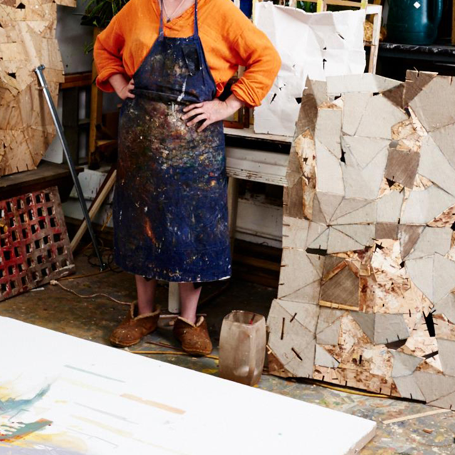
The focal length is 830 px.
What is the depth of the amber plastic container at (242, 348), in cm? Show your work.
Edges: (247, 311), (237, 382)
Actual span ≈ 17.5 cm
Span in the image = √((247 - 237)² + (382 - 311)²) = 72 px
Distance = focal length × actual span / span in the image = 830 × 17.5 / 72 = 201.7 cm
